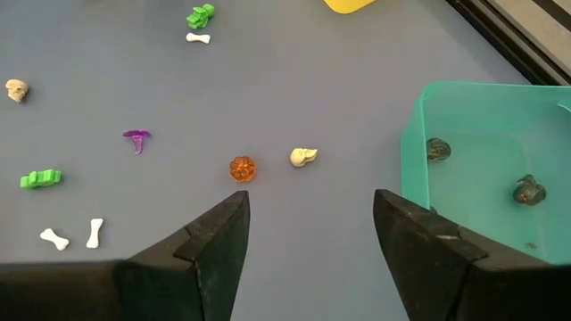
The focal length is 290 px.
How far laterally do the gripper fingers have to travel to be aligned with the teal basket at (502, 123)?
0.179m to the right
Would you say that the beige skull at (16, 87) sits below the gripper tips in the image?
No
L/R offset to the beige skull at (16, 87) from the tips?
0.284m to the left
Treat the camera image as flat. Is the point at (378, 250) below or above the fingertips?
Below
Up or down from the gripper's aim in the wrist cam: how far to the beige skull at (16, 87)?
0.020m up
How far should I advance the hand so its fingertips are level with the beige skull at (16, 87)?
About 0.204m
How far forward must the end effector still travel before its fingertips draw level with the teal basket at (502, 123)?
About 0.150m
